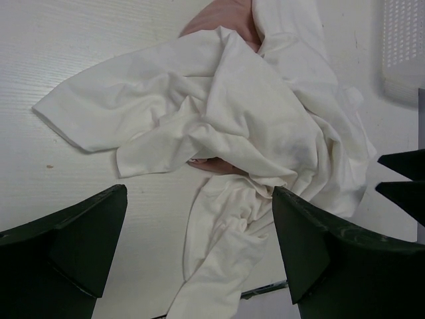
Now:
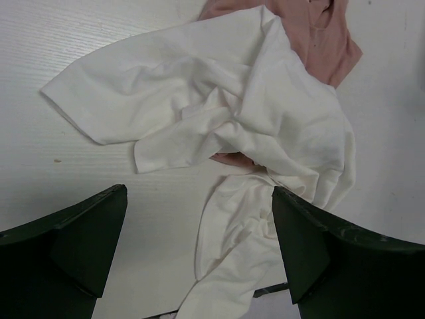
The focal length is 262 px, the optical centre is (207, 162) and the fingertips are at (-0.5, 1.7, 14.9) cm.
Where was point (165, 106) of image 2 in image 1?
[145, 116]
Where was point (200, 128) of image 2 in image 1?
[176, 133]
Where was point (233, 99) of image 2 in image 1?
[200, 103]
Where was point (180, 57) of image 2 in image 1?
[157, 74]
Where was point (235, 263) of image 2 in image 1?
[217, 261]
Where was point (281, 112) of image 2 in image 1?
[243, 111]
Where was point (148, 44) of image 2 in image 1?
[128, 63]
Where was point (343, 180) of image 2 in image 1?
[316, 180]
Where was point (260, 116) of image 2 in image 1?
[224, 115]
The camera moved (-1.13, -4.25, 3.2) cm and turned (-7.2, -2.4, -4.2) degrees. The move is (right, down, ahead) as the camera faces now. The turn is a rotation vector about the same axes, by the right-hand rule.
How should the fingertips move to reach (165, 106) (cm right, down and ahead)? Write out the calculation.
Same point in image 1: (145, 116)
Lens distortion: small
Corrected for the turn = (145, 116) rotated by (7.2, 2.4, 4.2) degrees = (160, 78)
Disparity in y = 78 - 106 = -28 px
Pixels from centre = 78 - 162 = -84 px
Depth = (focal length · move down - pixels from centre · move ahead) / disparity = (262 · (-4.25) - (-84) · 3.2) / (-28) = (-1113.5 - (-268.8)) / (-28) = -844.7 / (-28) = 30.2 cm
Right of the camera = (x - centre x) · depth / focal length = (165 - 207) · 30.2 / 262 = -4.8 cm
Down from the camera = (y - centre y) · depth / focal length = (106 - 162) · 30.2 / 262 = -6.5 cm
From the fingertips = (right, down, depth) - fingertips = (-4.8, -6.5, 30.2) - (-0.5, 1.7, 14.9) = (-4.3, -8.2, 15.3) cm
If I closed now, would that point be between the fingertips? no
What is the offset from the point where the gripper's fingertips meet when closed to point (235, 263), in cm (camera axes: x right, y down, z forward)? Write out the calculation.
Same point in image 1: (217, 261)
Lens distortion: small
Corrected for the turn = (217, 261) rotated by (7.2, 2.4, 4.2) degrees = (222, 226)
Disparity in y = 226 - 263 = -37 px
Pixels from centre = 226 - 162 = 64 px
Depth = (focal length · move down - pixels from centre · move ahead) / disparity = (262 · (-4.25) - 64 · 3.2) / (-37) = (-1113.5 - 204.8) / (-37) = -1318.3 / (-37) = 35.6 cm
Right of the camera = (x - centre x) · depth / focal length = (235 - 207) · 35.6 / 262 = 3.8 cm
Down from the camera = (y - centre y) · depth / focal length = (263 - 162) · 35.6 / 262 = 13.7 cm
From the fingertips = (right, down, depth) - fingertips = (3.8, 13.7, 35.6) - (-0.5, 1.7, 14.9) = (4.3, 12.0, 20.7) cm
If I closed now, would that point be between the fingertips? no
